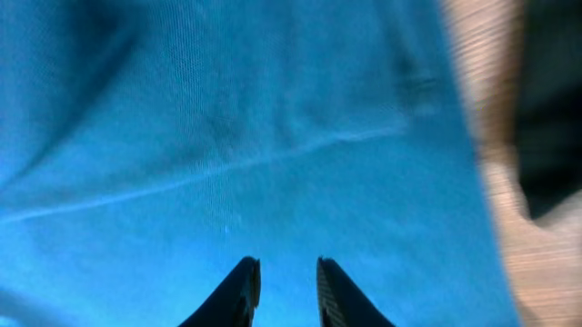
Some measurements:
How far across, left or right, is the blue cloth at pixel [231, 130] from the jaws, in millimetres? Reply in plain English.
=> The left-right offset of the blue cloth at pixel [231, 130] with respect to the end effector is 28 millimetres left.
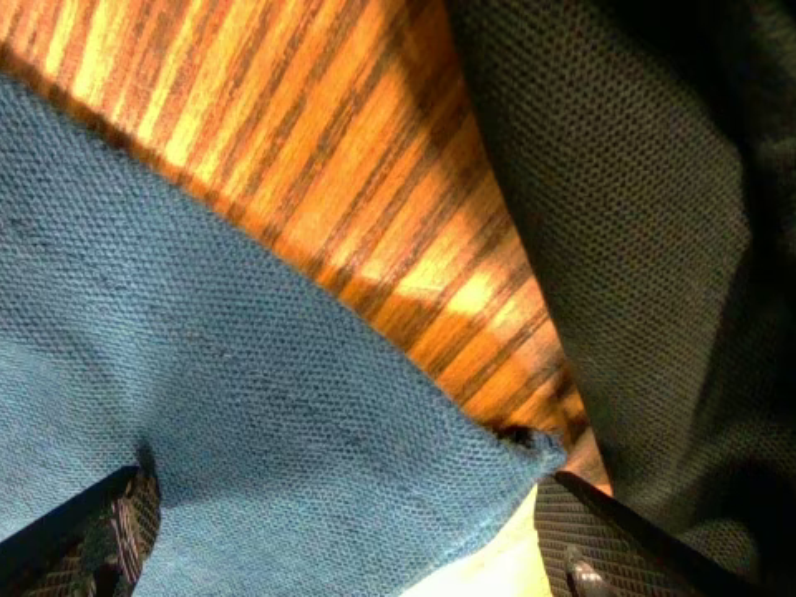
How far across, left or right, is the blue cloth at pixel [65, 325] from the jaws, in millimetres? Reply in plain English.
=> The left-right offset of the blue cloth at pixel [65, 325] with respect to the end effector is 43 millimetres left.
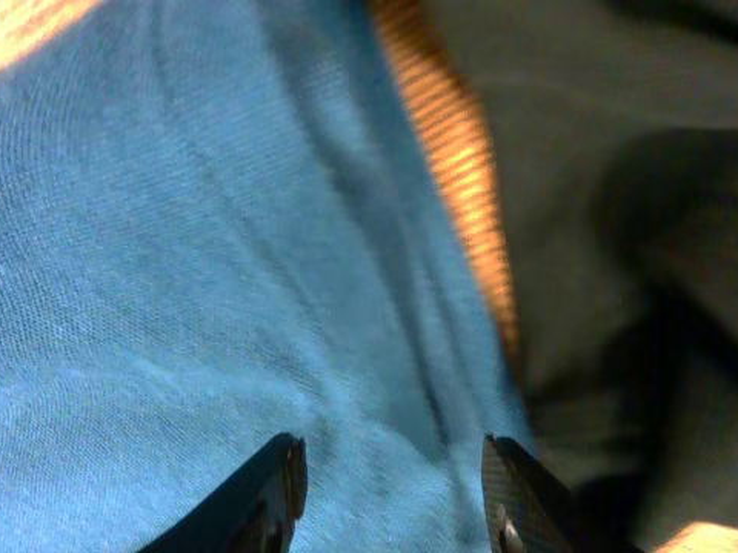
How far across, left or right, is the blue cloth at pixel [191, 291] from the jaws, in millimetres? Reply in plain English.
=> The left-right offset of the blue cloth at pixel [191, 291] with respect to the end effector is 46 millimetres left.
